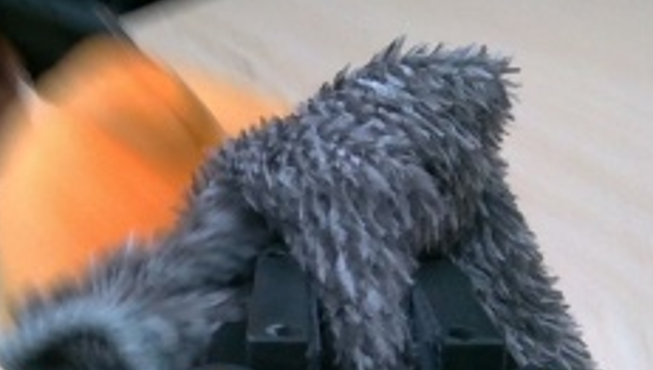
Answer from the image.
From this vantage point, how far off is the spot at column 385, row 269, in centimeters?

About 9 cm.

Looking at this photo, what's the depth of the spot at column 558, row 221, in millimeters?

About 267 mm.

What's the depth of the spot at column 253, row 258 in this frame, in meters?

About 0.09 m.

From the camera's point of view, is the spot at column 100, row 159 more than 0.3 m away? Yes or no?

No.

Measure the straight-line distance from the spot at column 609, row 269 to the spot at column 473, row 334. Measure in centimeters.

About 19 cm.

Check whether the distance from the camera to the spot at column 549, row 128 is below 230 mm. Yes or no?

No.

